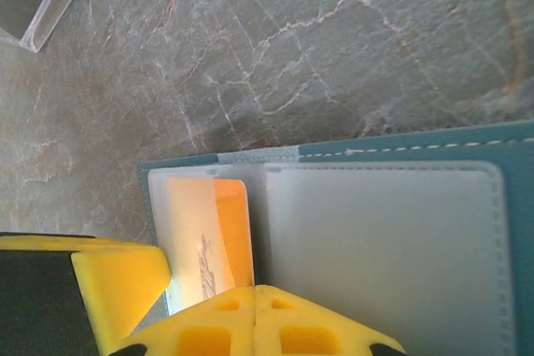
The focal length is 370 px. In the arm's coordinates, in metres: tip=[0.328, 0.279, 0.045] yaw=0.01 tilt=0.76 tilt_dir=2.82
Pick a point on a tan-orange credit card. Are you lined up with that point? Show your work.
Tan-orange credit card: pixel (210, 260)
Going straight down, the gripper lands at: (293, 280)
Error right in the picture ≈ -0.026 m
Error up in the picture ≈ 0.000 m
Picture right, in the arm's axes = (cos(yaw), sin(yaw)) = (cos(0.01), sin(0.01)) = (1.000, 0.010)
Picture up, in the arm's axes = (-sin(yaw), cos(yaw)) = (-0.010, 1.000)
Move = error right · picture right + error up · picture up = -0.026 · (1.000, 0.010) + 0.000 · (-0.010, 1.000) = (-0.026, 0.000) m
Goal = tip + move = (0.328, 0.279) + (-0.026, 0.000) = (0.302, 0.279) m
Distance to move = √((-0.026)² + 0.000²) = 0.026 m
Lined up (within 0.02 m)? 0.026 ≥ 0.02, so no
